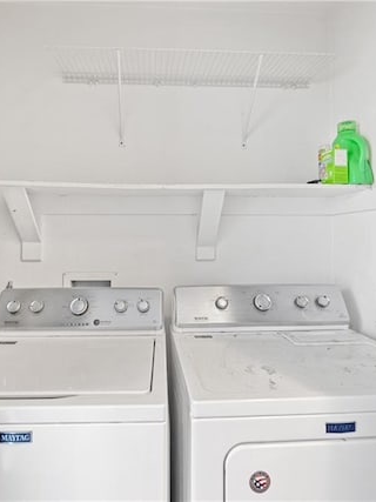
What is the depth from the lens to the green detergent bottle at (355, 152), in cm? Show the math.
Edges: (340, 121), (367, 185)
Real size across the line of sight ≈ 30.5 cm
Size in pixels = √((367 − 340)² + (185 − 121)²) = 69 px
Focal length ≈ 370 px
Depth = focal length × real size ÷ size in pixels = 370 × 30.5 ÷ 69 = 163.6 cm
